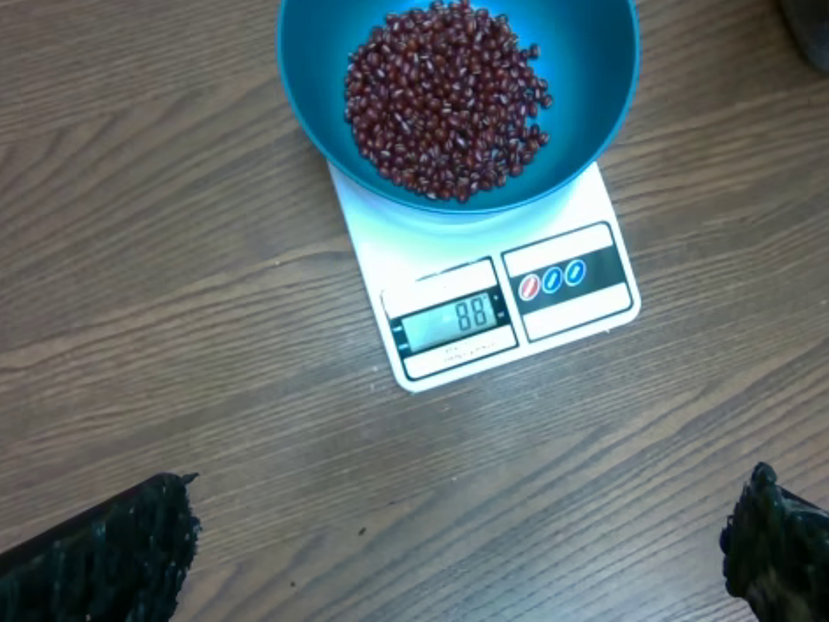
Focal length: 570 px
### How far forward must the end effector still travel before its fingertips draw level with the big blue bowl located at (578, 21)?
Around 10.5 inches to go.

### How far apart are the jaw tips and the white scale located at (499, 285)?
9.6 inches, roughly.

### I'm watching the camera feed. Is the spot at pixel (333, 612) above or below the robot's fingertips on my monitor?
In the shot, the spot at pixel (333, 612) is below the robot's fingertips.

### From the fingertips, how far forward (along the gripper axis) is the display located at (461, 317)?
Something like 8.8 inches.

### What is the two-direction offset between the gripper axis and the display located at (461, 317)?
To center the display located at (461, 317) on the tool axis, the gripper moves 0.3 inches left and 3.1 inches down.

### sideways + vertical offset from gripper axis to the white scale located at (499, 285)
To line the gripper up with the white scale located at (499, 285) in its own frame, it should move 0.6 inches right and 2.5 inches down.

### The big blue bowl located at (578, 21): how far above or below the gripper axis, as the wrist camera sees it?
Go 3.0 inches up.

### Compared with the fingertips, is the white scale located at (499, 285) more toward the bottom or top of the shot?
The white scale located at (499, 285) is closer to the top edge than the fingertips.

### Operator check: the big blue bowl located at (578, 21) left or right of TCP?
It's right for the big blue bowl located at (578, 21).

